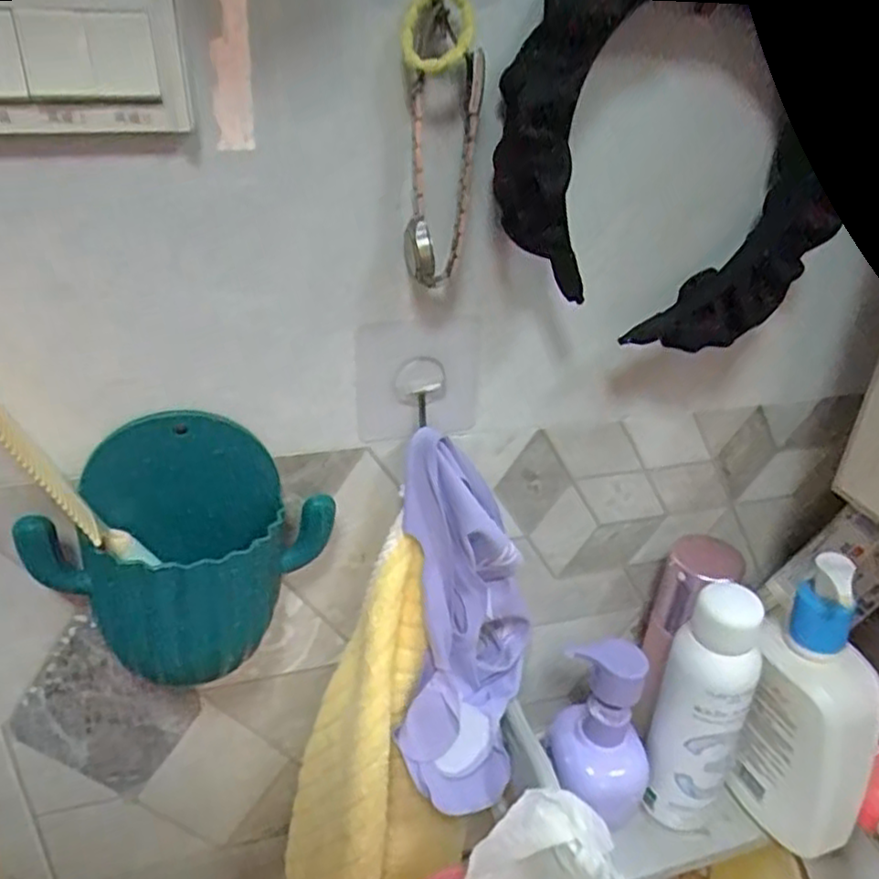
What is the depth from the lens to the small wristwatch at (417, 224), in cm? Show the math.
Opposite edges: (471, 52), (441, 288)
Real size across the line of sight ~ 10.0 cm
Apparent size = sqrt((471 - 441)**2 + (288 - 52)**2) = 238 px
Focal length ~ 720 px
Distance from the camera = focal length * real size / apparent size = 720 * 10.0 / 238 = 30.3 cm
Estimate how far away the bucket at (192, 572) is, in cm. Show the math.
Opposite edges: (267, 449), (97, 626)
Real size across the line of sight ~ 11.6 cm
Apparent size = sqrt((267 - 97)**2 + (626 - 449)**2) = 245 px
Distance from the camera = focal length * real size / apparent size = 720 * 11.6 / 245 = 34.1 cm
